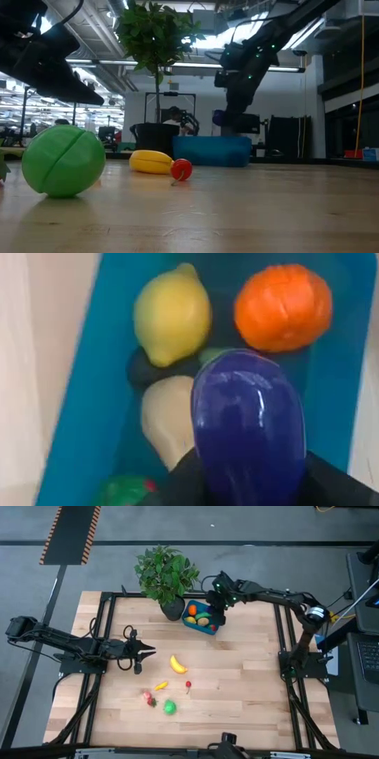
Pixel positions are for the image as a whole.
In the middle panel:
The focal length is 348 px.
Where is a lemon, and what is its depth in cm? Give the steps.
Position in the image: (173, 314)
Edges: (153, 278), (191, 353)
Size in pixels = √((191 - 153)² + (353 - 278)²) = 84 px
Actual size ≈ 4.5 cm
Distance from the camera = focal length · actual size / size in pixels = 348 · 4.5 / 84 = 18.6 cm
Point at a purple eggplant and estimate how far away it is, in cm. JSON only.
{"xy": [248, 432], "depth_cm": 7.7}
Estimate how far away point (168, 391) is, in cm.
18.2
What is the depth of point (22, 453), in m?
0.21
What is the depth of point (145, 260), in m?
0.19
